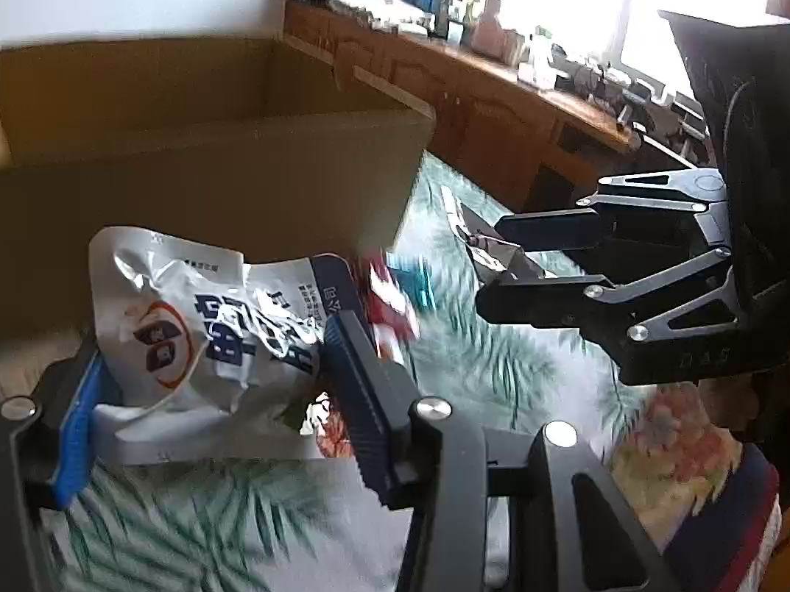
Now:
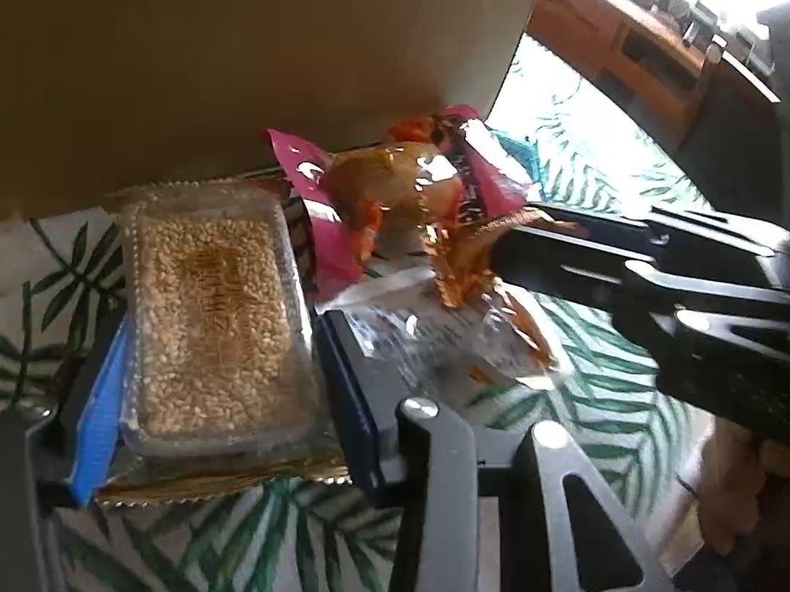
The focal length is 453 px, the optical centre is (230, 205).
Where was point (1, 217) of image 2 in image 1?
[58, 329]
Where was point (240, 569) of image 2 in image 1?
[224, 528]
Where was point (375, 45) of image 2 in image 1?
[298, 219]
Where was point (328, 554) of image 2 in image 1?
[275, 520]
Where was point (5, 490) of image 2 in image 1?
on the gripper
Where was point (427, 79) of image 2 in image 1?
[338, 233]
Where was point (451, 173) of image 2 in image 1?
hidden
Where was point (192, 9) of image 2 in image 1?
[187, 212]
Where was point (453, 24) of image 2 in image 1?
[354, 197]
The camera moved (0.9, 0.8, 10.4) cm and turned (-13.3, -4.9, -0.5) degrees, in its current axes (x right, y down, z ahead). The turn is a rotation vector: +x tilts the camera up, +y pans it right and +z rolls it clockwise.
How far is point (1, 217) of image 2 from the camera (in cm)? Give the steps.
Match in image 1: (58, 329)
Lens distortion: too large to triangulate
Depth ≈ 15.9 cm
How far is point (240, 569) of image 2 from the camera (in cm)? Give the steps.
Match in image 1: (224, 528)
Lens distortion: too large to triangulate
Depth ≈ 8.9 cm
